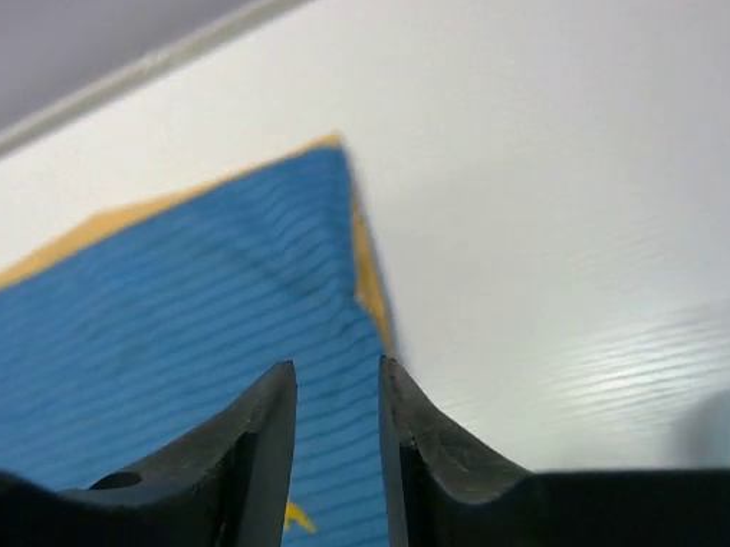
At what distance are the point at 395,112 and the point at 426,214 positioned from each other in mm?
81

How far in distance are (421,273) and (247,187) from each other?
0.145m

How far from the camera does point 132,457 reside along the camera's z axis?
0.393 metres

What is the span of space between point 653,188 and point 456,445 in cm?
29.3

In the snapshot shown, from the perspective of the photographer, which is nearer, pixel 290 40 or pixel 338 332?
pixel 338 332

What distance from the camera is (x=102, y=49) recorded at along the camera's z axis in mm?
500

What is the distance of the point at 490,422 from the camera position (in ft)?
1.056

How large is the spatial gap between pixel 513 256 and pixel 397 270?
73mm

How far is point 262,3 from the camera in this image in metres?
0.479

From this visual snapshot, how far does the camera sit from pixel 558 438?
1.008ft

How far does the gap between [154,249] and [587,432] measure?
320 millimetres

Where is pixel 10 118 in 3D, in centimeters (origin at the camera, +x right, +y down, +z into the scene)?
(-34.6, -15.1, 55.1)

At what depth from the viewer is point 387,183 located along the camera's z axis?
388mm

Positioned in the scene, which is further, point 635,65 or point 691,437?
point 635,65

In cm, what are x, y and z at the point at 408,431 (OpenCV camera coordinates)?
(0.7, 2.6, 9.4)

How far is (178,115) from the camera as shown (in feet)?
1.562

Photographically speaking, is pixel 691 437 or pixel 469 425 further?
pixel 469 425

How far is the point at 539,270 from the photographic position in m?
0.337

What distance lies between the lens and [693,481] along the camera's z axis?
0.034 m

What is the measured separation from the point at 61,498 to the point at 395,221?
34.6cm

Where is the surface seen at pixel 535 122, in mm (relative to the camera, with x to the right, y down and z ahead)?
(107, -95, 363)

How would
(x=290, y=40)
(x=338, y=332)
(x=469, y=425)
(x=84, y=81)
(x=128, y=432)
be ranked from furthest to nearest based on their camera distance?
(x=84, y=81)
(x=290, y=40)
(x=128, y=432)
(x=338, y=332)
(x=469, y=425)

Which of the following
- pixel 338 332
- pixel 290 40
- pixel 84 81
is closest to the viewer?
pixel 338 332
